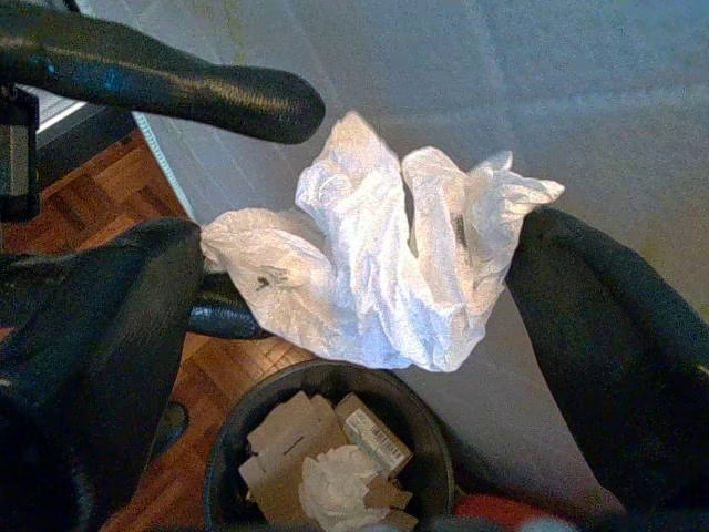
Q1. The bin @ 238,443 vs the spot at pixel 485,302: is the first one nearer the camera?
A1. no

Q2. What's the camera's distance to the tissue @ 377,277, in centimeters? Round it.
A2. about 10cm

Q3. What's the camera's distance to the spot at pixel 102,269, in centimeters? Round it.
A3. about 7cm

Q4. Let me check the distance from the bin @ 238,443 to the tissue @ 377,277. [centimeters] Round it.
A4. about 52cm

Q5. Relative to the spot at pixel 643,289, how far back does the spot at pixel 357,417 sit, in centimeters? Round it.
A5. about 55cm

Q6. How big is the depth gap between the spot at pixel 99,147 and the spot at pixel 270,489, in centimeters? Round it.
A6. about 41cm

